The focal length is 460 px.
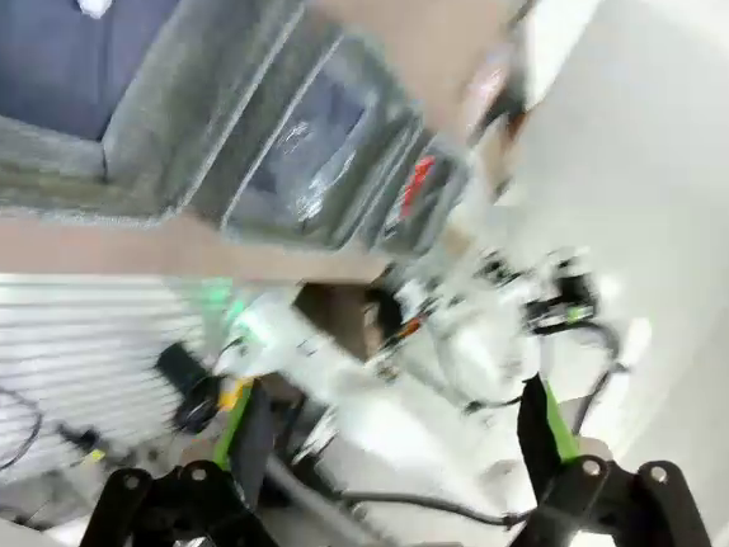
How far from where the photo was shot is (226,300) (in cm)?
87.6

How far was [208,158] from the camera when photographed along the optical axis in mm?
312

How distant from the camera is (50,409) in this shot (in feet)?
1.919

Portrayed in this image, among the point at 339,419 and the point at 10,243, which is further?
the point at 339,419

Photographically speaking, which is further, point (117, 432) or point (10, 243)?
point (117, 432)

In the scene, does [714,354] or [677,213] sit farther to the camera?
[677,213]

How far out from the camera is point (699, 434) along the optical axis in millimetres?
2314

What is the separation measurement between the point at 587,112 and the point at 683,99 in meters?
0.904

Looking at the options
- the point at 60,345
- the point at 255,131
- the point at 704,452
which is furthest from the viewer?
the point at 704,452

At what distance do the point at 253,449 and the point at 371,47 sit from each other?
0.364 metres

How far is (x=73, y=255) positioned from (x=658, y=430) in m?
3.557

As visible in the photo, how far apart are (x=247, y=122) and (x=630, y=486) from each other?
37.3 cm

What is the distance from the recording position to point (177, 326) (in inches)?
31.05

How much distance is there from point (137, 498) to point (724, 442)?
315.1 centimetres

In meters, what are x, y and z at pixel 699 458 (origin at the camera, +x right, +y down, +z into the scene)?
(2.113, 1.176, 2.198)

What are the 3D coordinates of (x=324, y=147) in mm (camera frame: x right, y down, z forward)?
(-51, -161, 576)

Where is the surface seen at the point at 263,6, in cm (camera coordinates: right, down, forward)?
(-7.4, -19.3, 29.0)

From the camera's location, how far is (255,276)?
63.7cm

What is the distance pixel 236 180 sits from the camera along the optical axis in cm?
37.7

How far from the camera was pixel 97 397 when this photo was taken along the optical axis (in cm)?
68.3

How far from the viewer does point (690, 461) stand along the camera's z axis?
2.260 metres

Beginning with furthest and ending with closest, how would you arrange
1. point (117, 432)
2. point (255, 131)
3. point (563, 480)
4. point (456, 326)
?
point (456, 326), point (117, 432), point (255, 131), point (563, 480)

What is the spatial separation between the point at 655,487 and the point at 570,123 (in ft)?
12.043
